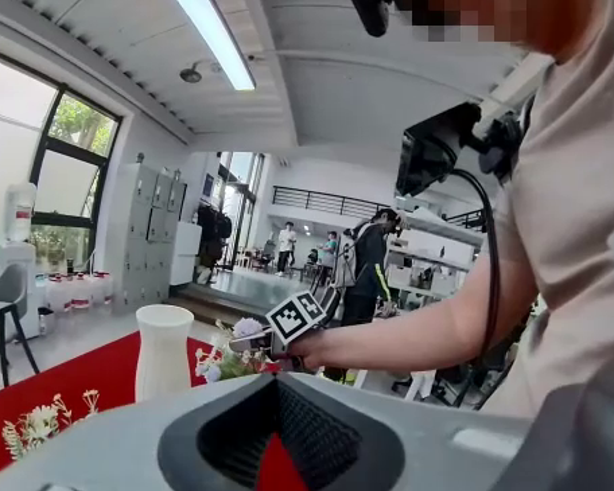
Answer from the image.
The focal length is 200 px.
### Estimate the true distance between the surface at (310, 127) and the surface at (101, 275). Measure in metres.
3.32 metres

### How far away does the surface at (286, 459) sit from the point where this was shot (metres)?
0.25 metres

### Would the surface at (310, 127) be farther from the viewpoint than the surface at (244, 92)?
yes

